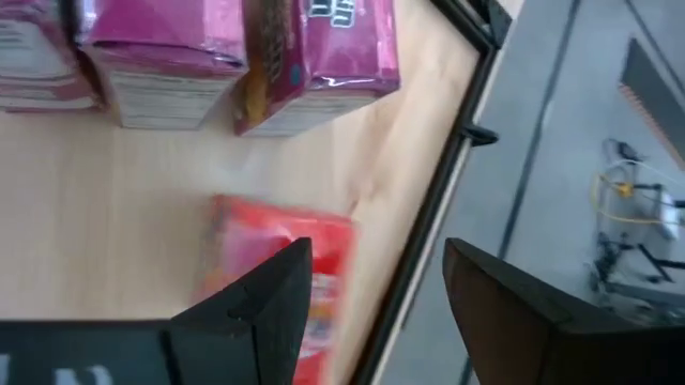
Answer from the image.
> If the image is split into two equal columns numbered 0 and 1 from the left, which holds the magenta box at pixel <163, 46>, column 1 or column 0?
Column 0.
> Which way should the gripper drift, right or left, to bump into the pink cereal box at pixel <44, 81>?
Left.
